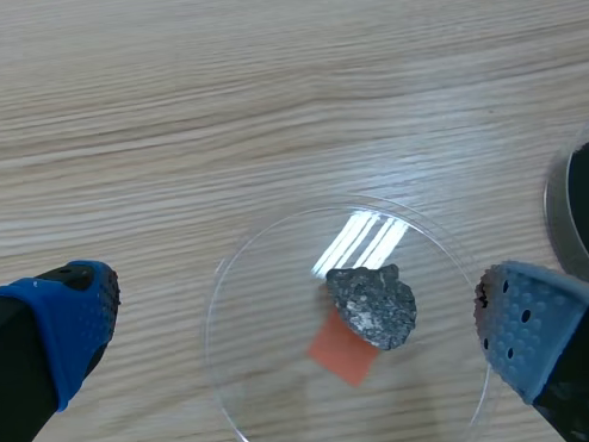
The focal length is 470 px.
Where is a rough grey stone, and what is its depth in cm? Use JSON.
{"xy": [372, 305], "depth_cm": 14.0}
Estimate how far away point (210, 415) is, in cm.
15.1
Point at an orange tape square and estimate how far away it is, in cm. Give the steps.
Pixel: (342, 355)
Opposite edges: (318, 330), (371, 364)
Size in pixels = √((371 − 318)² + (364 − 330)²) = 63 px
Actual size ≈ 2.1 cm
Depth = focal length × actual size / size in pixels = 470 × 2.1 / 63 = 15.7 cm
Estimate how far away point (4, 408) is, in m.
0.081
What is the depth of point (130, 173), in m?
0.174
